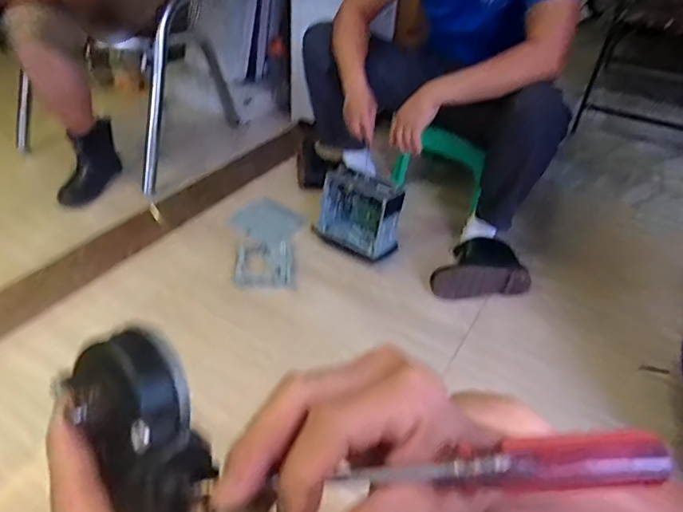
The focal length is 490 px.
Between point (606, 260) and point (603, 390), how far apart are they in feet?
1.86

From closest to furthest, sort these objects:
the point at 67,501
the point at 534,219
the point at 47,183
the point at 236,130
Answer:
the point at 67,501 → the point at 47,183 → the point at 534,219 → the point at 236,130

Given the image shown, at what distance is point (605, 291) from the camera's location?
1135 millimetres

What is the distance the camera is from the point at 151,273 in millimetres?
1148

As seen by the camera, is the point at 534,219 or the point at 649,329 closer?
the point at 649,329

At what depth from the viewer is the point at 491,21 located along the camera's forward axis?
1.05 m

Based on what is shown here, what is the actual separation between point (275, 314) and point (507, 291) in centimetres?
52.5

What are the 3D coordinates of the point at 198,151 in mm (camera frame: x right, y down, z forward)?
(-513, -373, 1759)

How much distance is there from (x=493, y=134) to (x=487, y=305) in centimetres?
39.9

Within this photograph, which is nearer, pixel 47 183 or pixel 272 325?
pixel 272 325

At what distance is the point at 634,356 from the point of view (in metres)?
1.02

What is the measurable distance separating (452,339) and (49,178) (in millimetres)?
1171

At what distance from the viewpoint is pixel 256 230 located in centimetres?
124.3

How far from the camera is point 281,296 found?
1117 mm

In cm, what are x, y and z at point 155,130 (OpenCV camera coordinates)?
(-49.8, -33.7, 131.8)

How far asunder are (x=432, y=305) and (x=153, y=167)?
33.16 inches

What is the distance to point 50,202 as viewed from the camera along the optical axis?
1307mm

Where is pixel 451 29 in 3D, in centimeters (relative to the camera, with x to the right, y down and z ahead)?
(25.1, -52.0, 112.5)

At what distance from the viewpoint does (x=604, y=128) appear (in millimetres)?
1466

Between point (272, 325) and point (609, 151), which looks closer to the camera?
point (272, 325)

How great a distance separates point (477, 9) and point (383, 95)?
0.31 meters

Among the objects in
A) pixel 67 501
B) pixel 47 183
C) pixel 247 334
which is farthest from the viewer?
pixel 47 183

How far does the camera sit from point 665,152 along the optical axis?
1440 mm
